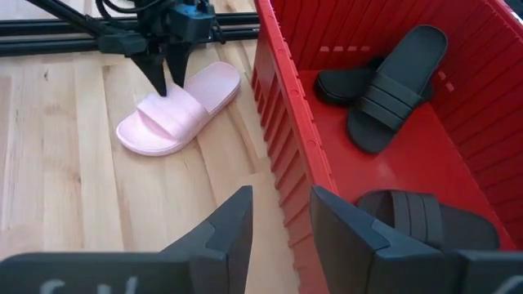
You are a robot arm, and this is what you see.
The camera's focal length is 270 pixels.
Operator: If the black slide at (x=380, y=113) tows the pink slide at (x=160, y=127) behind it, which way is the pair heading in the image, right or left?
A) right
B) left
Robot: A
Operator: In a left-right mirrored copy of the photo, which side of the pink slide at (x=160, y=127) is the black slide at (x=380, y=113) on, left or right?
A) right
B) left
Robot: B
